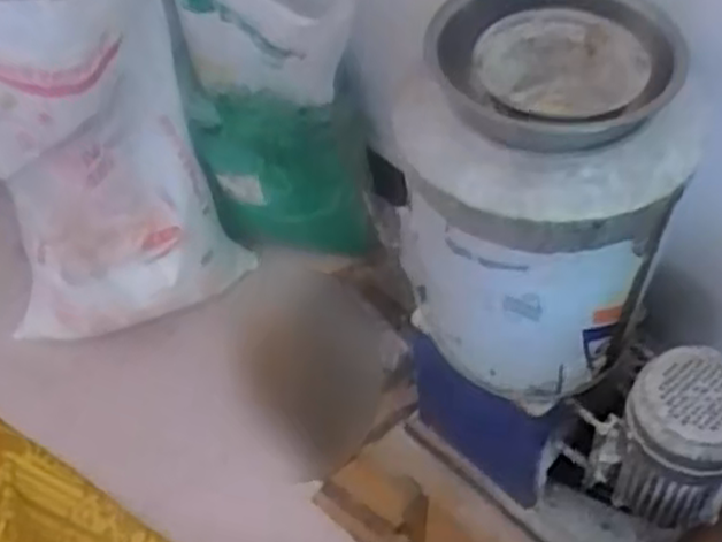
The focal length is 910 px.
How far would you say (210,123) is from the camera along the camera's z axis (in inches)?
65.64

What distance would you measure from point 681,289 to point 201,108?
901mm

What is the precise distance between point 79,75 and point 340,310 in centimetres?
66.4

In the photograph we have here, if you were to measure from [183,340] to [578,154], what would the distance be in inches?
42.21

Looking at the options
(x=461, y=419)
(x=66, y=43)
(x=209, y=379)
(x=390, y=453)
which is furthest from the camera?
(x=209, y=379)

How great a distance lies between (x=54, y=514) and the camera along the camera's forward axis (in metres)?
0.273

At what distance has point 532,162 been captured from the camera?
0.925 metres

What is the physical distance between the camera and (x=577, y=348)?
3.603 feet

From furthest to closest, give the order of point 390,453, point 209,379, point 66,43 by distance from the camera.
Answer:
point 209,379 → point 390,453 → point 66,43

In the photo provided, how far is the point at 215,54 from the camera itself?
5.097 ft

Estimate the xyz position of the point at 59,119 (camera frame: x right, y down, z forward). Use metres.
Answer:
(-0.471, -0.239, 1.482)

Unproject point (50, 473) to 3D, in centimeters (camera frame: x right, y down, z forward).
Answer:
(-8.7, 5.7, 26.6)

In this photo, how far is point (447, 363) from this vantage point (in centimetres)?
130.7

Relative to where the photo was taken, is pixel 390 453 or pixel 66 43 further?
pixel 390 453

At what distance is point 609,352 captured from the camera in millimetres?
1185

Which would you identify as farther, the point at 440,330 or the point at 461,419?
the point at 461,419

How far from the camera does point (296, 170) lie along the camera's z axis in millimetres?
1664

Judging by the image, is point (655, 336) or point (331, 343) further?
point (331, 343)

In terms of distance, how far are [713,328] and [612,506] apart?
330 millimetres

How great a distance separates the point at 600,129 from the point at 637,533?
0.777 m

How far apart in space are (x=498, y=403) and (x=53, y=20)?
0.800 metres

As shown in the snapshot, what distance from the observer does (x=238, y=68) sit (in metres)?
1.552

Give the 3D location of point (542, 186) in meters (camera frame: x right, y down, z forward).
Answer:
(0.187, -0.087, 0.921)
